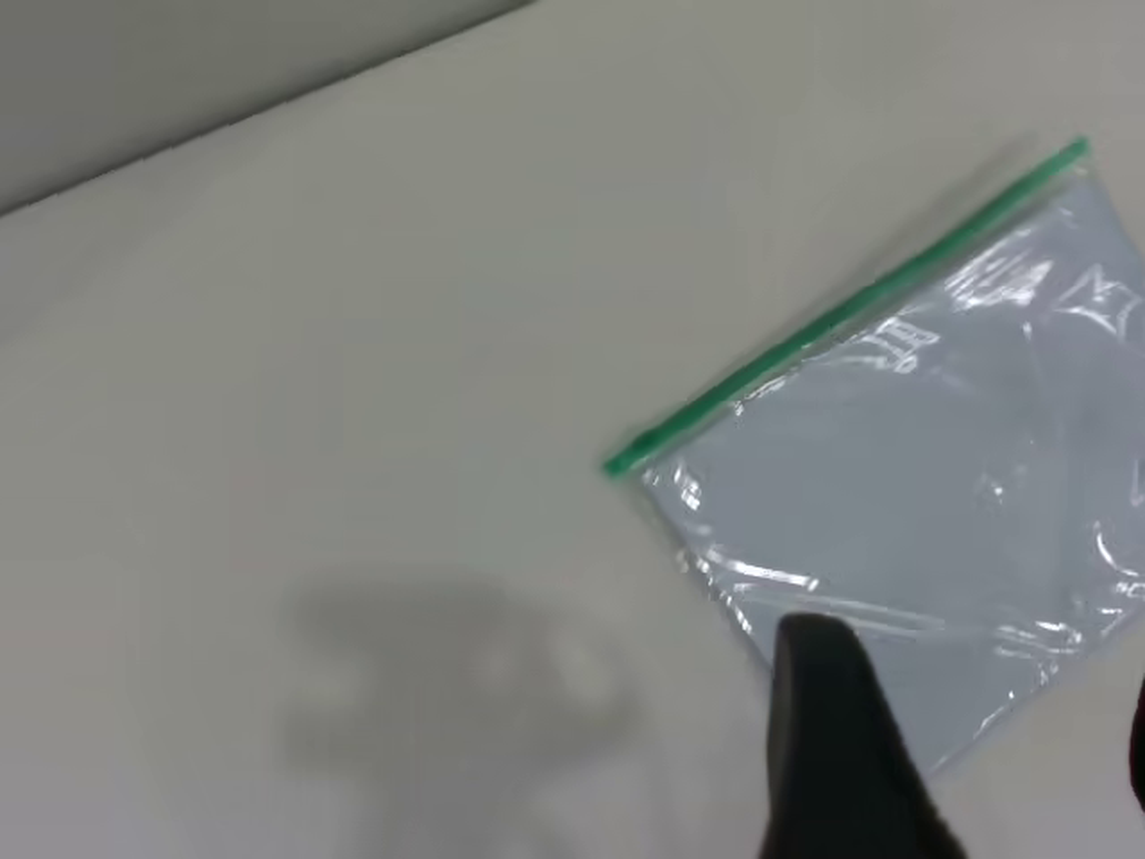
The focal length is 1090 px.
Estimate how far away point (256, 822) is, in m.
0.551
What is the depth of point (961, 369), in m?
0.624
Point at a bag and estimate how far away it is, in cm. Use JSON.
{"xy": [931, 518], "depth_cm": 60.5}
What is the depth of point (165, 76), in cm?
56.0
